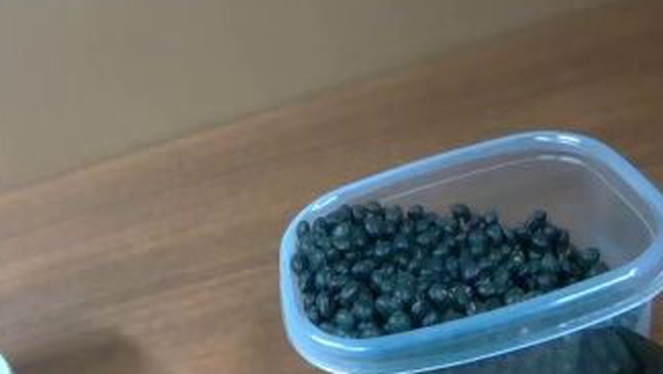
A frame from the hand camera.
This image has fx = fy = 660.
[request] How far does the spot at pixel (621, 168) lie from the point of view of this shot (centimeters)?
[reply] 30.1 centimeters
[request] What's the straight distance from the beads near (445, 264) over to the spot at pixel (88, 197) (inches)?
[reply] 15.7 inches
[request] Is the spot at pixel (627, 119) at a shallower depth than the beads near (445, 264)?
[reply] nope
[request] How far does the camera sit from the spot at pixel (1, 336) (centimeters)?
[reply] 45.4 centimeters
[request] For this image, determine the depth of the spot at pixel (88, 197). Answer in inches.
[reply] 23.4 inches
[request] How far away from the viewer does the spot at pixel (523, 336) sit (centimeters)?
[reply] 24.9 centimeters
